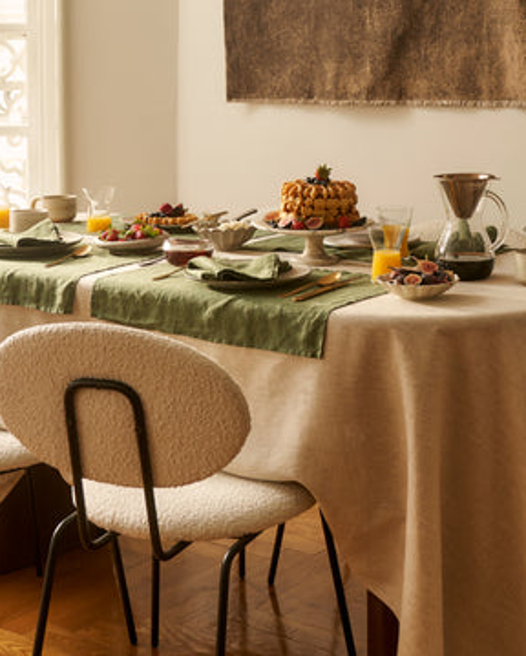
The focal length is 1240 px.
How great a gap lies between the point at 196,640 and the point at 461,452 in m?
0.85

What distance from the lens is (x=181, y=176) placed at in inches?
176

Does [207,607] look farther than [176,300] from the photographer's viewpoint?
Yes

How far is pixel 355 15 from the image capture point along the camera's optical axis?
3.92 meters

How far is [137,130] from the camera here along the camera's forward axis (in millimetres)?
4386

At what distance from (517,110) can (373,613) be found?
183cm

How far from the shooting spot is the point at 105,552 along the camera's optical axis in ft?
10.3

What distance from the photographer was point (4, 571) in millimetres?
3032

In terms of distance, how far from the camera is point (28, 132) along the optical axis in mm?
4349

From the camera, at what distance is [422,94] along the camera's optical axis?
12.5 ft

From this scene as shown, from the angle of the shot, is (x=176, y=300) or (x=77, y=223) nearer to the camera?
(x=176, y=300)

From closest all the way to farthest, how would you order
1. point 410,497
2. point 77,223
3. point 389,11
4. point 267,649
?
point 410,497 < point 267,649 < point 77,223 < point 389,11

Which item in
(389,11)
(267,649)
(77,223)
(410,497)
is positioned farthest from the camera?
(389,11)

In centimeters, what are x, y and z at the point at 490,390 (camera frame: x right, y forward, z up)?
(38, 211, -10)

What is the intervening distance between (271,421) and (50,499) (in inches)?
39.3

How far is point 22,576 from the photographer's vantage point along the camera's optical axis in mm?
3015

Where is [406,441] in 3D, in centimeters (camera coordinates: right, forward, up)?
(24, 212, -19)

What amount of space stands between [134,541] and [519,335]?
141cm

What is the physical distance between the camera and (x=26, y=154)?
4379mm

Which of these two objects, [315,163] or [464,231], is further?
[315,163]

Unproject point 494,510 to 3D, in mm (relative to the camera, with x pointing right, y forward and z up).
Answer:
(397, 2150, -313)

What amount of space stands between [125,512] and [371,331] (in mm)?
521

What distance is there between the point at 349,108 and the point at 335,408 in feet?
6.65
